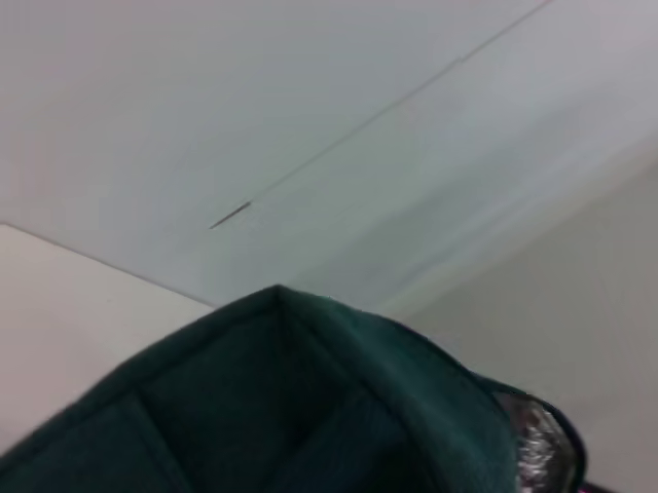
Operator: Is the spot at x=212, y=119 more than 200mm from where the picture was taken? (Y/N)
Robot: Y.
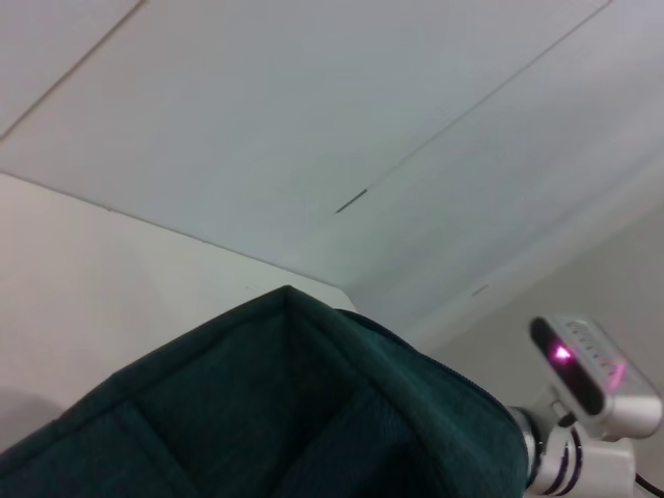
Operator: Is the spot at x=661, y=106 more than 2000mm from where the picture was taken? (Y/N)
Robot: N.
